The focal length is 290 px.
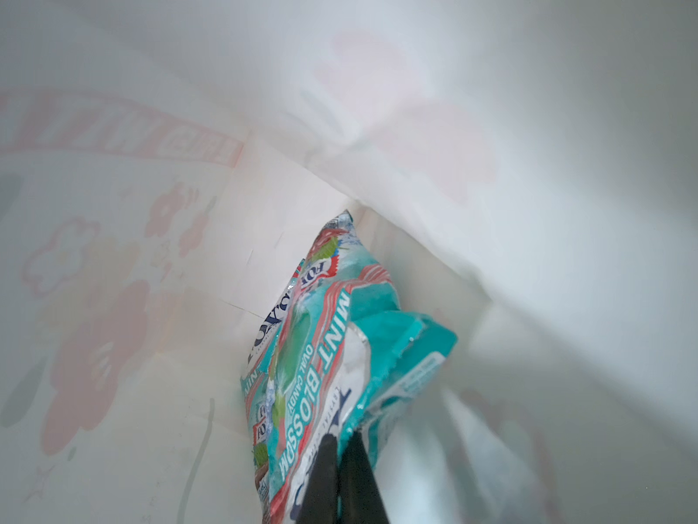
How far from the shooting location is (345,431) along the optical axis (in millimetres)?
94

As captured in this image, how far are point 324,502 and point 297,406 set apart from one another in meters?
0.06

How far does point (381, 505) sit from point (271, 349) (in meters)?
0.17

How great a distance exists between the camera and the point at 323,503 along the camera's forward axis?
0.06 metres

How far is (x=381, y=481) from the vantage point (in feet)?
0.68

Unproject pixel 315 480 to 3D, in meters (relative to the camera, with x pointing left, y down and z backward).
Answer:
(0.008, 0.050, -0.069)

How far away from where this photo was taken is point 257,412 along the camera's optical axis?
17.9 centimetres

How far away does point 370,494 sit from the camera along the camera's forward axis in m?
0.07

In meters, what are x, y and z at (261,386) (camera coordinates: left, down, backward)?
(0.060, 0.079, -0.192)

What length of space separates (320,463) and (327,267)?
76mm

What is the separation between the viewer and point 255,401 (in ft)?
0.63

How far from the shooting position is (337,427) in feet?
0.32

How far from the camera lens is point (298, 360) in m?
0.13

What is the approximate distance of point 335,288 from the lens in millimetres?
125

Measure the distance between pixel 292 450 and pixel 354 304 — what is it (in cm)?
6.1

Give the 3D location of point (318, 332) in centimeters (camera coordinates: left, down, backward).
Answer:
(1.3, 2.9, -12.2)
